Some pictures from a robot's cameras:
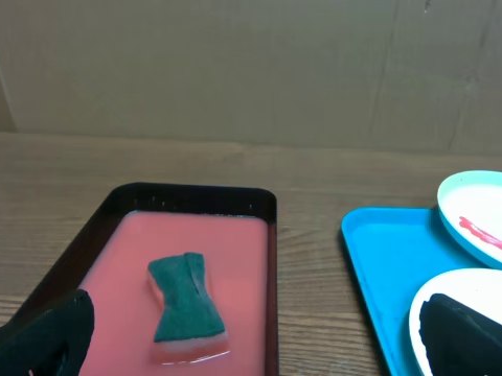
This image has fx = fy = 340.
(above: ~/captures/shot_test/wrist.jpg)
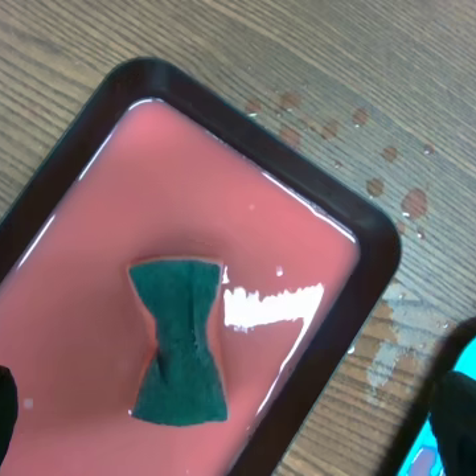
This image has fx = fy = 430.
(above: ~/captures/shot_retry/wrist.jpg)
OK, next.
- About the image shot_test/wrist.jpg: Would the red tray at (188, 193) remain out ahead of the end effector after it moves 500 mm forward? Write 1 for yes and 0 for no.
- 0
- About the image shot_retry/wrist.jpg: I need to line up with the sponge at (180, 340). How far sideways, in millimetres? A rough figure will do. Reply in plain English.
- 23 mm to the left, roughly.
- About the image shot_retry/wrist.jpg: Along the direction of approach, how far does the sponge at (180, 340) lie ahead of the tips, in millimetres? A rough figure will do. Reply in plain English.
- Around 110 mm forward.
